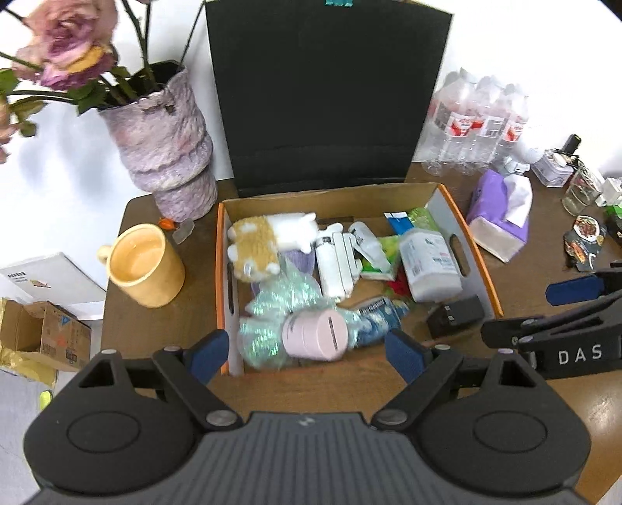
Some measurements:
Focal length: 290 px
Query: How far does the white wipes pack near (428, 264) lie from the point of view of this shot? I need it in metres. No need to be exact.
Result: approx. 0.31 metres
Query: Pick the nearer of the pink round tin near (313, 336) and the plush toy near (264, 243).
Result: the pink round tin
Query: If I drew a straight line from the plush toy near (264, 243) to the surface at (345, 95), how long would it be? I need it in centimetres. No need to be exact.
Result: approx. 19 centimetres
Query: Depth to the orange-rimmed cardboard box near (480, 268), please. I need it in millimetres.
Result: approx. 324 millimetres
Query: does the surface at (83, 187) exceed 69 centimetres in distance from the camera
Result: no
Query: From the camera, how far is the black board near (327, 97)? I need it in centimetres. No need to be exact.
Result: approx. 28 centimetres
